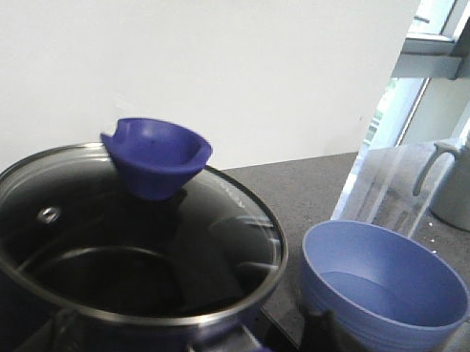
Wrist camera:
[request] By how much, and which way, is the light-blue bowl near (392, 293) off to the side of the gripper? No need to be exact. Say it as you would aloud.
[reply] twenty centimetres to the right
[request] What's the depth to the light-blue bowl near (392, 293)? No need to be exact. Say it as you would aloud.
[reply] forty-eight centimetres
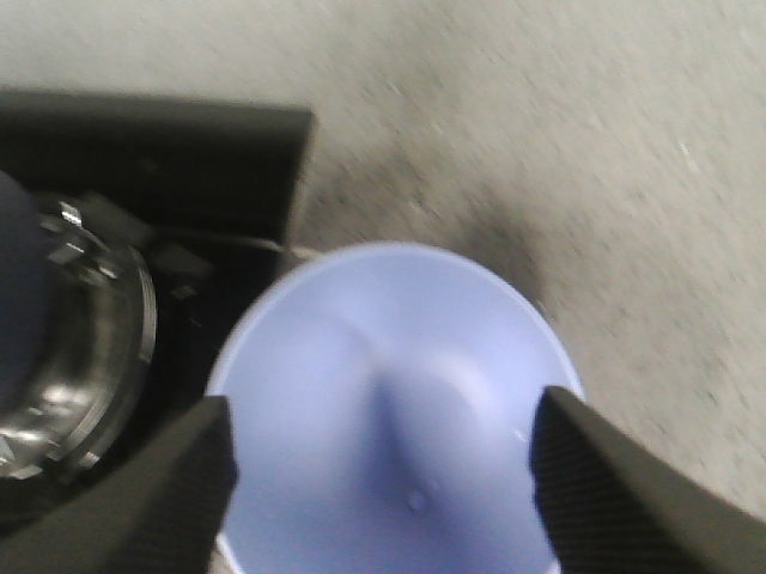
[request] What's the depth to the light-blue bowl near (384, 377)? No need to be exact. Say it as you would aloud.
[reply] twenty-nine centimetres
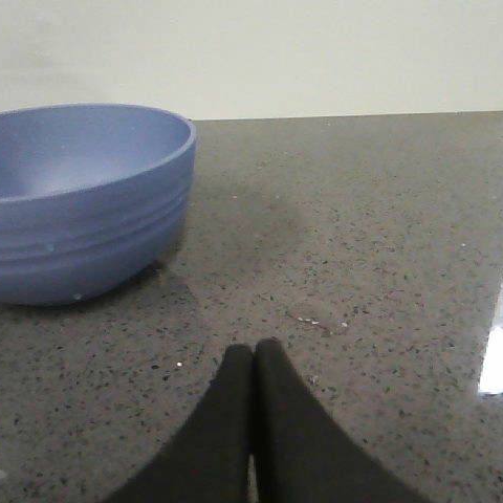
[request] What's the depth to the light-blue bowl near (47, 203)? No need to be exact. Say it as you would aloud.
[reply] nineteen centimetres
